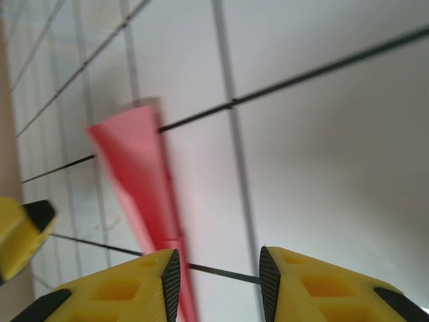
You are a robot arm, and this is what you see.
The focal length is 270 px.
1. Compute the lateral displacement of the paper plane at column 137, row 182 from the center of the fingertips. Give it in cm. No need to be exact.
Best guess: 6cm left.
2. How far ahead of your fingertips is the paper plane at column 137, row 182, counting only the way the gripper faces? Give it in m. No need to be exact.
Estimated 0.11m.
